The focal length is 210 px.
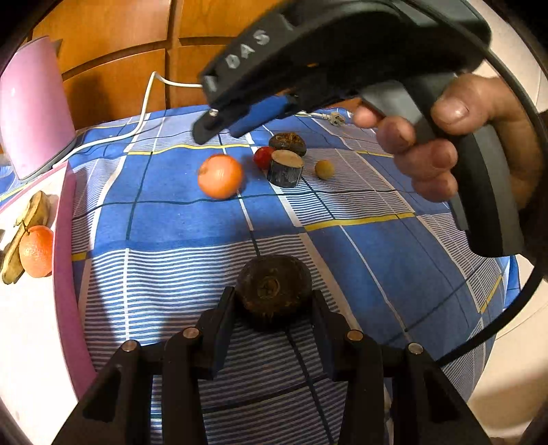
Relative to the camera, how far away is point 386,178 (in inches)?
10.74

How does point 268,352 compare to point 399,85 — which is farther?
point 268,352

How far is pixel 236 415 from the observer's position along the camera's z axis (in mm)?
74

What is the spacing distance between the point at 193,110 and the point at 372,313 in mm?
421

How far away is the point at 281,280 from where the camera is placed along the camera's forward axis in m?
0.11

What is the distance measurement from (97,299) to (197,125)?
0.13 m

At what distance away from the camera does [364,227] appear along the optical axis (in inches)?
7.34

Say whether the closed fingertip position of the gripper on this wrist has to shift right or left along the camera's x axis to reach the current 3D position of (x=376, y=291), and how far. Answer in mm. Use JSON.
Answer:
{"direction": "right", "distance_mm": 77}

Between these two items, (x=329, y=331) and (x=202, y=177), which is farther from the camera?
(x=202, y=177)

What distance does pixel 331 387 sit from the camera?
0.292ft

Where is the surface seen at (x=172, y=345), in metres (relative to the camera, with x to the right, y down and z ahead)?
(-0.037, 0.040, 0.064)

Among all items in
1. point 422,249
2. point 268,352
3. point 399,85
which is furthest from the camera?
point 422,249

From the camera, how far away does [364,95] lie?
70 mm

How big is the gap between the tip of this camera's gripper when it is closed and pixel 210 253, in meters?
0.05

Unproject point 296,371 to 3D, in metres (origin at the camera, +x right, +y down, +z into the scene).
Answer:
(0.013, 0.070, 0.094)

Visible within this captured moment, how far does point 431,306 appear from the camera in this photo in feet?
0.43

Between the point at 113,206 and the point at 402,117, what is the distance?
20.5cm

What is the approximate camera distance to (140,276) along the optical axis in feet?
0.37

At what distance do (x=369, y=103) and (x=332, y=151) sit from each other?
0.792 feet

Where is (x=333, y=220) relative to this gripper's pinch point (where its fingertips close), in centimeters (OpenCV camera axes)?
(5.5, -5.0, 5.3)

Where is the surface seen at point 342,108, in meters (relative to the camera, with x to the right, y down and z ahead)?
(0.198, -0.368, 0.491)

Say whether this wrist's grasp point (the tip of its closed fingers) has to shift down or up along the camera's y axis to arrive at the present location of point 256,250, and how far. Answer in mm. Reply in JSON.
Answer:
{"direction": "up", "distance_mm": 26}

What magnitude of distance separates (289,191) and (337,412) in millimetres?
190

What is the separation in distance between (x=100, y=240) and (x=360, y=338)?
17.4cm

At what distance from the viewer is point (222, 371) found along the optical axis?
0.09m

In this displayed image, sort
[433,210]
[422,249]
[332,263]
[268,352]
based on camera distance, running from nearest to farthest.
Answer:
[268,352] < [332,263] < [422,249] < [433,210]

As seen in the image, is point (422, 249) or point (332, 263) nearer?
point (332, 263)
